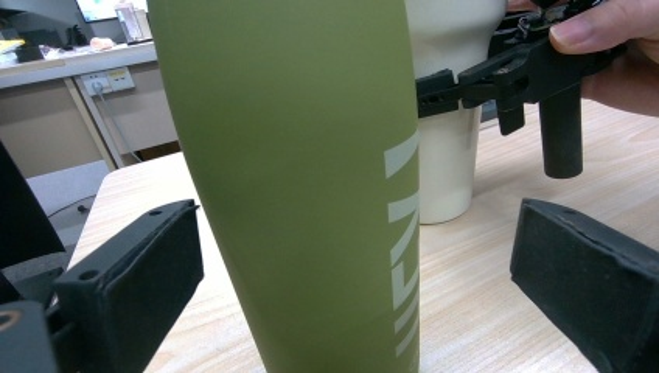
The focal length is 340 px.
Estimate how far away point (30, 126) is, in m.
1.320
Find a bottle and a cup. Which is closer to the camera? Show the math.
Bottle: pixel (302, 177), depth: about 7.7 cm
Cup: pixel (453, 131), depth: about 22.8 cm
Depths: 7.7 < 22.8
Closer: bottle
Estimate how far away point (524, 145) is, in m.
0.363
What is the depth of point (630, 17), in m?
0.157
